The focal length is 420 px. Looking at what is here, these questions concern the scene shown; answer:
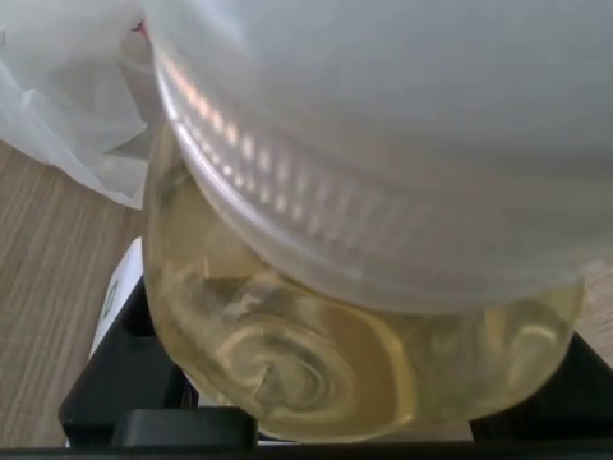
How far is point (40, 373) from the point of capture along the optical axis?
0.642 ft

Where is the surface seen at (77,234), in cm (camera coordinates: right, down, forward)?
(-13.8, 0.3, 24.2)

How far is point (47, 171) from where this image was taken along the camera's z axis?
0.251 metres

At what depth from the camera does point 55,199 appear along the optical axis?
24.6 centimetres

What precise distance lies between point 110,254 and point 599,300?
322 mm

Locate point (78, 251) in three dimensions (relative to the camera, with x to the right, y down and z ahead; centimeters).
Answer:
(-13.5, 1.2, 23.7)

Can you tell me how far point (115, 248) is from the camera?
0.250m

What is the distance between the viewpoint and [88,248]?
0.790ft

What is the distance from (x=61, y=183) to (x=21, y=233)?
0.139 feet

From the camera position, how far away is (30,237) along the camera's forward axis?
8.91 inches

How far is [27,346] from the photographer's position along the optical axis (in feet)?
0.652

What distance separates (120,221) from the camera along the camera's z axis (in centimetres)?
25.9

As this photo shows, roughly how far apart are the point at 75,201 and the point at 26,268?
54 millimetres

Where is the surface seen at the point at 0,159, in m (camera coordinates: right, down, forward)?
(-0.186, -0.043, 0.240)

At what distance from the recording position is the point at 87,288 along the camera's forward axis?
22.9cm
